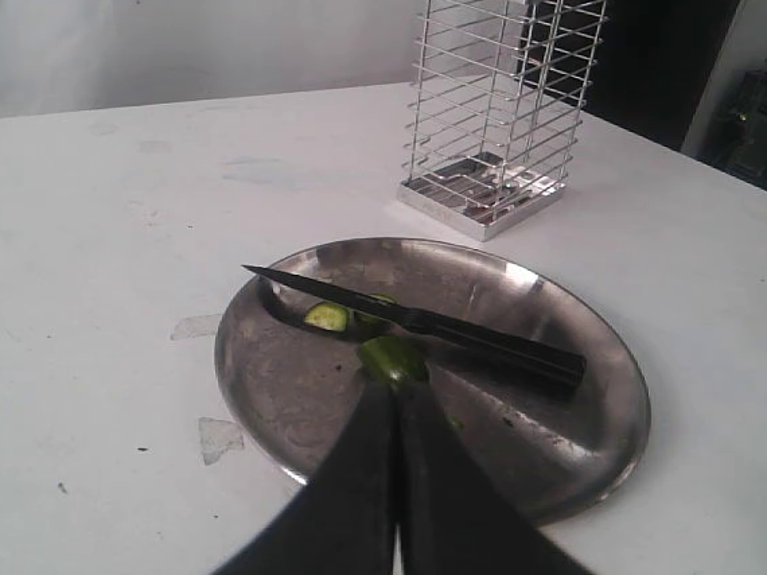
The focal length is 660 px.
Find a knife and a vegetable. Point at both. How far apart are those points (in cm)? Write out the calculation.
Knife: at (556, 365), depth ≈ 39.9 cm
Vegetable: at (329, 317), depth ≈ 42.8 cm
Offset across the image ≈ 14.2 cm
Depth offset = 42.8 - 39.9 = 2.9 cm
Straight-line distance = sqrt(offset across the image^2 + depth offset^2) = sqrt(14.2^2 + 2.9^2) = 14.5 cm
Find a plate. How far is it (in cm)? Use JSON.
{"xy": [556, 455], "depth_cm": 34.5}
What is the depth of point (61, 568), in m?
0.262
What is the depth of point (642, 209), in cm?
66.4
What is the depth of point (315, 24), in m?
0.857
